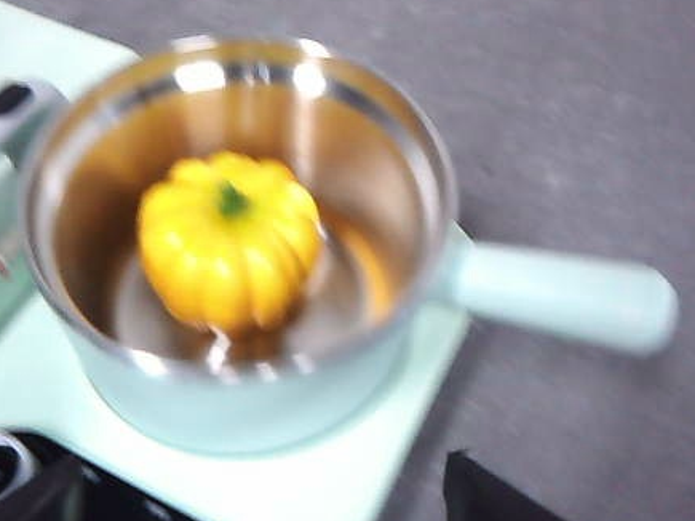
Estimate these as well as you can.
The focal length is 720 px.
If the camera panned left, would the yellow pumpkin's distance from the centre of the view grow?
no
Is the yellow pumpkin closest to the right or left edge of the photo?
left
